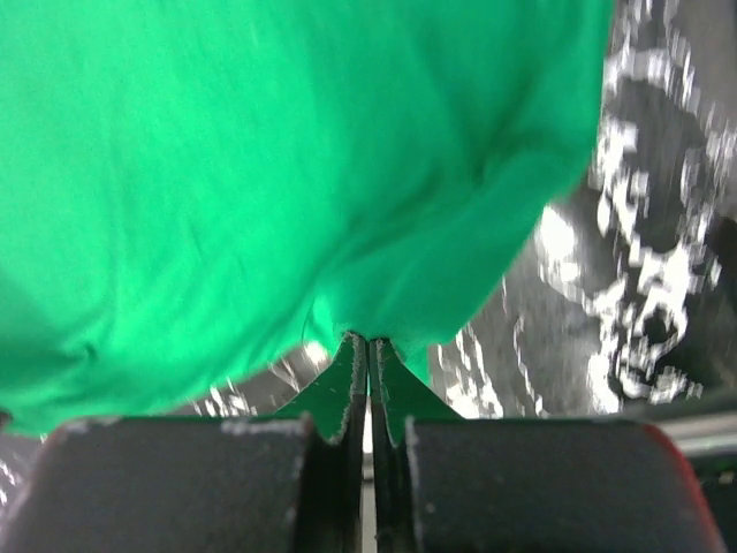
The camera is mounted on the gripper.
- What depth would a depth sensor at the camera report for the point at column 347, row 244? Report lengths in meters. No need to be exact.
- 0.29 m
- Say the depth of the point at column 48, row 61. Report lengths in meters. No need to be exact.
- 0.28 m
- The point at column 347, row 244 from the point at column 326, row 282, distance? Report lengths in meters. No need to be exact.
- 0.03 m
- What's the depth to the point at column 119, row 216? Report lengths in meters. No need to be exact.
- 0.32 m
